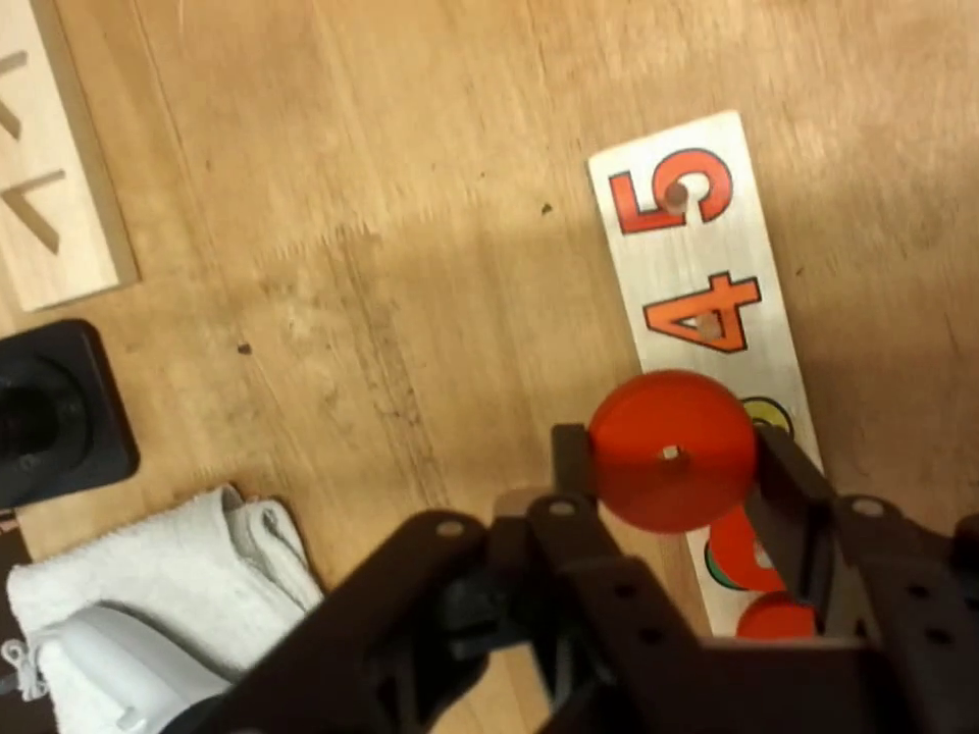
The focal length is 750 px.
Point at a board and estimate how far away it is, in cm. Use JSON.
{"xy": [675, 190], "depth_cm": 27.1}
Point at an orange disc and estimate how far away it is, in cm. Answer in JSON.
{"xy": [670, 429], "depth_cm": 16.5}
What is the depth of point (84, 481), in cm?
34.1
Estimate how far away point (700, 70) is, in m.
0.264
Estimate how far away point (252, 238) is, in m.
0.312
